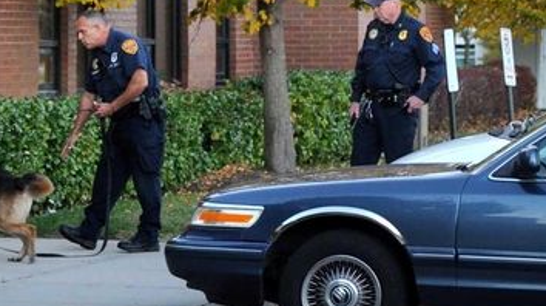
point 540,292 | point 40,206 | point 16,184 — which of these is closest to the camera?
point 540,292

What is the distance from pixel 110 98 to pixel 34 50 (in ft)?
19.1

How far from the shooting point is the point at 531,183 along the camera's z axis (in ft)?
34.1

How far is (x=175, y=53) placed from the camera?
958 inches

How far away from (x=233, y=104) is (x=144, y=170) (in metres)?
8.12

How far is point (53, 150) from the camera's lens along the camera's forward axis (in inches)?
708

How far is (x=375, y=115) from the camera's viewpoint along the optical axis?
15.3 metres

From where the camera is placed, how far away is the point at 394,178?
1076cm

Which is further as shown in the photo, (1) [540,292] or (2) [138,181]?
(2) [138,181]

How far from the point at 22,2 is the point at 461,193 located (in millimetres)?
10191

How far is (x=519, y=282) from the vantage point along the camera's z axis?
1036 cm

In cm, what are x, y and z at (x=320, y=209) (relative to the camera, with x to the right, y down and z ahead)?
(24, 29, 1075)

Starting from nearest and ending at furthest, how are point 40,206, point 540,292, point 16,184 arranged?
1. point 540,292
2. point 16,184
3. point 40,206

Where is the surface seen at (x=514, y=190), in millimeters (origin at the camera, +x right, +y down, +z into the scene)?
(1188, 186, 10413)

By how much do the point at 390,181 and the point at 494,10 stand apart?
67.2ft

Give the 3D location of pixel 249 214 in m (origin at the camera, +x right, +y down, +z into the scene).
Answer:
(-0.12, 0.31, 10.96)

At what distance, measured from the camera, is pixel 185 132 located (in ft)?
69.1

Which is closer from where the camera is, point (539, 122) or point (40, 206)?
point (539, 122)

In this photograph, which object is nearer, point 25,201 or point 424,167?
point 424,167

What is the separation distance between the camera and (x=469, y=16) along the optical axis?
31.1 meters

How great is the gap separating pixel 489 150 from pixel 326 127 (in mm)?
11589

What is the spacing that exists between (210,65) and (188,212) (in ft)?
23.1

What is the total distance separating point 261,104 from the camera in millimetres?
23481
